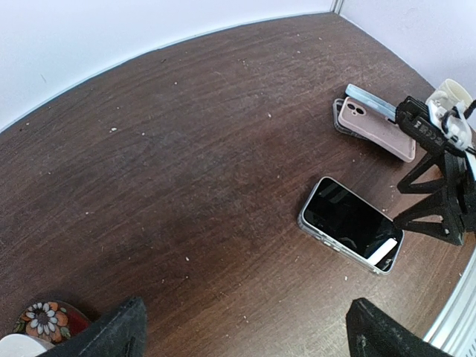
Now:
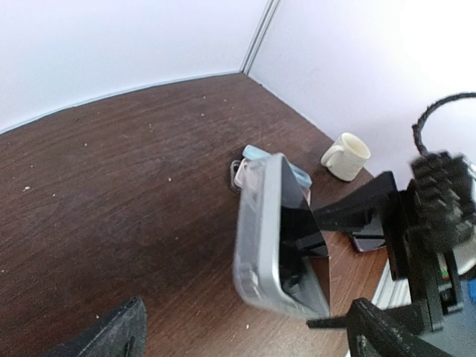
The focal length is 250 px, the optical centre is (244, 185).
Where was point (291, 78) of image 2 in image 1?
[386, 18]
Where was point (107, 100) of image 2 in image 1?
[194, 40]
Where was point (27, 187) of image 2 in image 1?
[113, 129]
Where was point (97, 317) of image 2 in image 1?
[187, 259]
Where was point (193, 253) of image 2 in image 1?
[296, 193]
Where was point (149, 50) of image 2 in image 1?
out of view
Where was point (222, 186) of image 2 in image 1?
[325, 124]
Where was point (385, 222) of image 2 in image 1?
moved
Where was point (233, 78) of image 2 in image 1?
[324, 17]
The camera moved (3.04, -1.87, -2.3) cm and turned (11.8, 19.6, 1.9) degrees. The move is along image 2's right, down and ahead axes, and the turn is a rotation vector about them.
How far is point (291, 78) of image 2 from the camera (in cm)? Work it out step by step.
In image 1: (386, 18)
Lens distortion: too large to triangulate
Depth ≈ 79.9 cm
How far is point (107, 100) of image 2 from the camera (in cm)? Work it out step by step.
In image 1: (194, 40)
Lens distortion: too large to triangulate
Depth ≈ 49.7 cm
